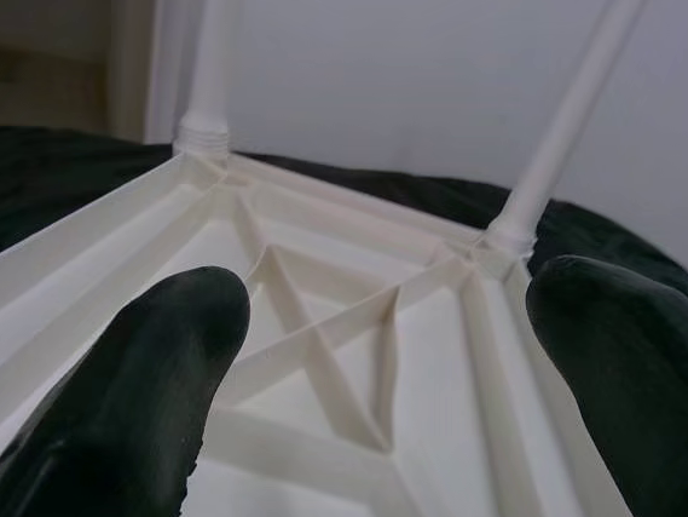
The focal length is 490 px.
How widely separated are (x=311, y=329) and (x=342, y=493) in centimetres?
11.2

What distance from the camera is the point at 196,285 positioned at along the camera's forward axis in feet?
0.287

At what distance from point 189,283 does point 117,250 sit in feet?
0.907

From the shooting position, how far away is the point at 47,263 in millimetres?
290

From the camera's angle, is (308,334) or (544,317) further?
(308,334)

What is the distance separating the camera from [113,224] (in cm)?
35.0

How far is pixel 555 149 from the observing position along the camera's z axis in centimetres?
43.0

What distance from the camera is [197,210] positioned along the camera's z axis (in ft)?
1.351

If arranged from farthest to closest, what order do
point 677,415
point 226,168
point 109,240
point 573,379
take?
point 226,168
point 109,240
point 573,379
point 677,415

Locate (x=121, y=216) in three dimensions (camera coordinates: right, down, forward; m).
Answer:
(-0.163, -0.031, 0.361)

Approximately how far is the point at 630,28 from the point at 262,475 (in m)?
0.425

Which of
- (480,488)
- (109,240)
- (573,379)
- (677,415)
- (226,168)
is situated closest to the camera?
(677,415)

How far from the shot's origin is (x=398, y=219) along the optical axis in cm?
46.0

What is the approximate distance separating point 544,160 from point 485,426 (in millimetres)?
259

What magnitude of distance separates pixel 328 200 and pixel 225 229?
0.104 meters

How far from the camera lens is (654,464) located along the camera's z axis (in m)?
0.067

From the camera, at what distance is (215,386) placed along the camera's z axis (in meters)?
0.091

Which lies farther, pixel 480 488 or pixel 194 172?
pixel 194 172

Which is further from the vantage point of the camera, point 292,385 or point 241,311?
point 292,385

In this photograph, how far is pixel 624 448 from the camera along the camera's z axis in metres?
0.073

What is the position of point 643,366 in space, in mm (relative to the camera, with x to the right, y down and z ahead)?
(43, 15, 69)

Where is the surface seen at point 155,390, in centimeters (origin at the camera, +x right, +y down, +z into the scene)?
(-2.4, 1.7, 6.3)
